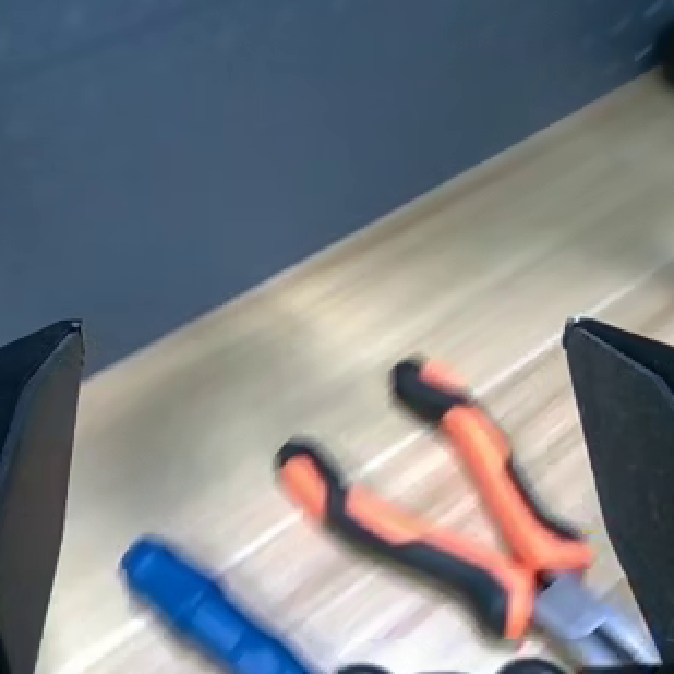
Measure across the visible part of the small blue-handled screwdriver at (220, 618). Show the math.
True span: about 1.7 cm
Opposite edges: (195, 647), (235, 603)
Span in the image = sqrt((235 - 195)^2 + (647 - 603)^2) = 59 px
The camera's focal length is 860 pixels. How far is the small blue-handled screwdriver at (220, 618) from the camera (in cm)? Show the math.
Depth = focal length * true span / span in the image = 860 * 1.7 / 59 = 24.8 cm
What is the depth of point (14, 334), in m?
0.297
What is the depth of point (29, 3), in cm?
23.5
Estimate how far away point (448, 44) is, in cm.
35.6
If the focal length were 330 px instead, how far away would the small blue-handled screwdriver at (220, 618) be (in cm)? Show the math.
Depth = focal length * true span / span in the image = 330 * 1.7 / 59 = 9.5 cm
